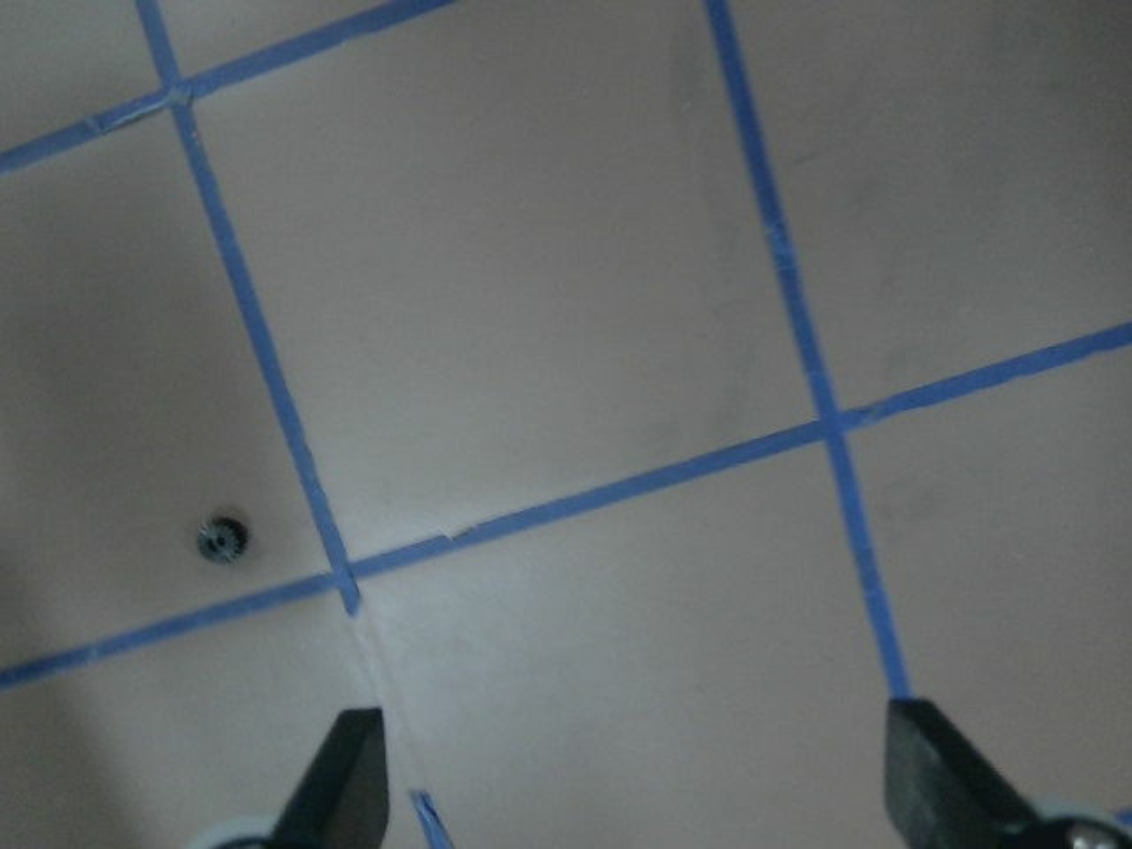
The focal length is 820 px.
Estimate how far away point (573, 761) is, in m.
0.419
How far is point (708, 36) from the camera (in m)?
0.363
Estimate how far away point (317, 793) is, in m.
0.116
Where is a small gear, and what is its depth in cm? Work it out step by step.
Location: (221, 538)
Edge pixels: (199, 534), (244, 545)
Size in pixels = √((244 - 199)² + (545 - 534)²) = 46 px
Real size ≈ 2.3 cm
Distance = focal length · real size / size in pixels = 820 · 2.3 / 46 = 41.0 cm
